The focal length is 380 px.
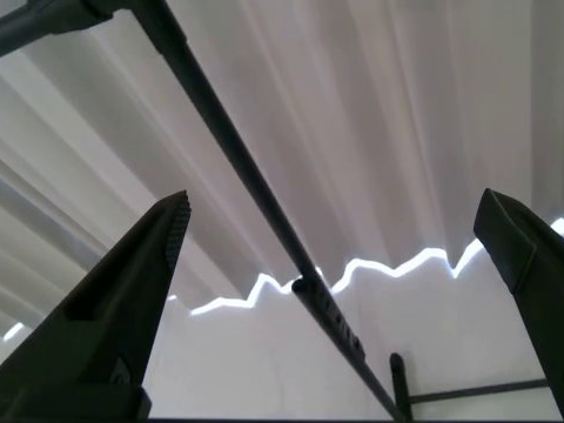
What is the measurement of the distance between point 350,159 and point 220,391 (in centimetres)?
86.1

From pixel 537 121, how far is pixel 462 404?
0.737m

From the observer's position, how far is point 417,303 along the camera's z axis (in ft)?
3.838

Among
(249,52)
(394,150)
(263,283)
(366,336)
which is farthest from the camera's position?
(263,283)

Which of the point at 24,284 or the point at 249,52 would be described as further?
the point at 24,284

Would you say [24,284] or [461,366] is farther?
[24,284]

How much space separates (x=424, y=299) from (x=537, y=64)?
0.717m

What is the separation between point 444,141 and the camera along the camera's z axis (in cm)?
93.8

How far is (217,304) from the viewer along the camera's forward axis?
57.81 inches

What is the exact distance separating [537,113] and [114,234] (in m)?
1.261

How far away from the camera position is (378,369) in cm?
109.7

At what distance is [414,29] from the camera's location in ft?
2.457

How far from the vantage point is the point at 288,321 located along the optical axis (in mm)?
1304

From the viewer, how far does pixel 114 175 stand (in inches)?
42.53

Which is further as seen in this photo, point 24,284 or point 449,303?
point 24,284

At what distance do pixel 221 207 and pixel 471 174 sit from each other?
2.369 feet

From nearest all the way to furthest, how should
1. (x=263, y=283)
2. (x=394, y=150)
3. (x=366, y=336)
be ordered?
1. (x=394, y=150)
2. (x=366, y=336)
3. (x=263, y=283)

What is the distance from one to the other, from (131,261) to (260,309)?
4.102ft

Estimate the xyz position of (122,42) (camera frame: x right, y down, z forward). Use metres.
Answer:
(-0.330, -0.352, 0.810)

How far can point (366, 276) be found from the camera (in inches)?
51.17

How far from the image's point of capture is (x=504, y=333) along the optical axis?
1.017 metres

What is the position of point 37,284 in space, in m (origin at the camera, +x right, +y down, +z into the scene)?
(-0.967, 0.292, 1.550)

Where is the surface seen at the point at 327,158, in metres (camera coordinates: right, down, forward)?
(0.121, -0.140, 1.004)
